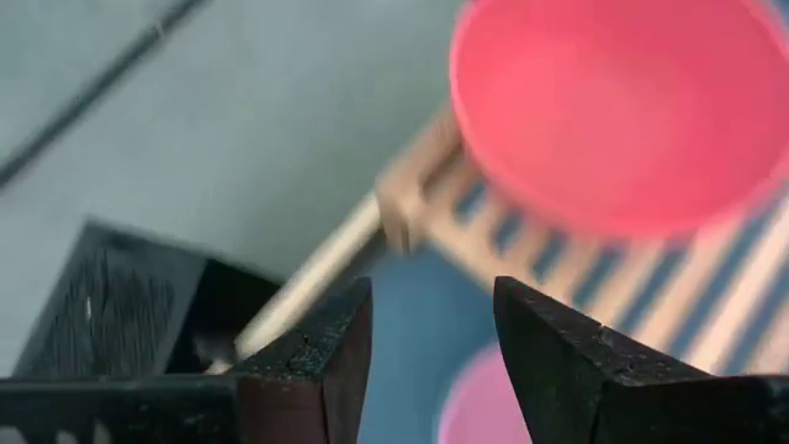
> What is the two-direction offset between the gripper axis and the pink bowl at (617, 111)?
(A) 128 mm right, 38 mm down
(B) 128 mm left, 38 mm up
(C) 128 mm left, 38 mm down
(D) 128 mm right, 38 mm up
(D) 128 mm right, 38 mm up
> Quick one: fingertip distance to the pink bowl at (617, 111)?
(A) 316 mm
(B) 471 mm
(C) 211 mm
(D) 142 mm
(C) 211 mm
